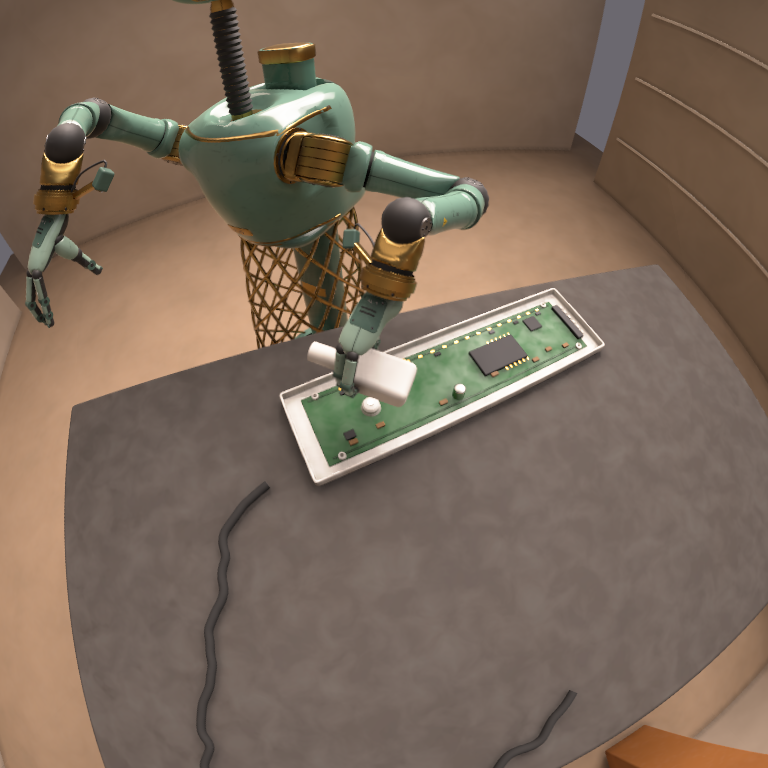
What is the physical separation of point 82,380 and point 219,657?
172.3 cm

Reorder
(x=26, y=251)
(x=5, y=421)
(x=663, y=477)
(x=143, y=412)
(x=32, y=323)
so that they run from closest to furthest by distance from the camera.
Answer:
(x=663, y=477) < (x=143, y=412) < (x=5, y=421) < (x=32, y=323) < (x=26, y=251)

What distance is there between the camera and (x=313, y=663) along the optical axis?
1.415 ft

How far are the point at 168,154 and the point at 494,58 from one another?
258.2cm

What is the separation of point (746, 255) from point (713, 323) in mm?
468

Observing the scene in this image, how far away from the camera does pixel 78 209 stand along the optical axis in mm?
1960

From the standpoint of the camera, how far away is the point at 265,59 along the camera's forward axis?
52.2cm

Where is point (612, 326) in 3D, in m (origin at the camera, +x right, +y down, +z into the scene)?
(0.492, -0.124, 0.740)

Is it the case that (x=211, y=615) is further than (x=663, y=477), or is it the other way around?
(x=663, y=477)

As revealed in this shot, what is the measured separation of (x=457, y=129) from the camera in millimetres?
2458

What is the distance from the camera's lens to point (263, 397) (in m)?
0.653

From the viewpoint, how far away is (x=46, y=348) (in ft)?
5.431

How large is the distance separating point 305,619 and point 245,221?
662mm

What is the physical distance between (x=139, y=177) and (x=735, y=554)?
10.593ft

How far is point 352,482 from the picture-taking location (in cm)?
57.5

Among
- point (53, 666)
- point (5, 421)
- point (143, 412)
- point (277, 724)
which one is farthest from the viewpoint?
point (5, 421)

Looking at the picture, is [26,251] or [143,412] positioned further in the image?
[26,251]

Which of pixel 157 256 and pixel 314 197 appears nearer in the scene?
pixel 314 197

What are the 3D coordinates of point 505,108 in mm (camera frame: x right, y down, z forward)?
(922, -2091, 2364)

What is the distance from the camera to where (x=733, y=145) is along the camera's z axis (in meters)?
1.245

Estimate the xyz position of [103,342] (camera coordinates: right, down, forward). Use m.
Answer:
(-1.450, -0.214, 1.659)

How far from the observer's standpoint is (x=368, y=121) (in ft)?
7.384

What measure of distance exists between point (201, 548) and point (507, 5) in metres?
3.172
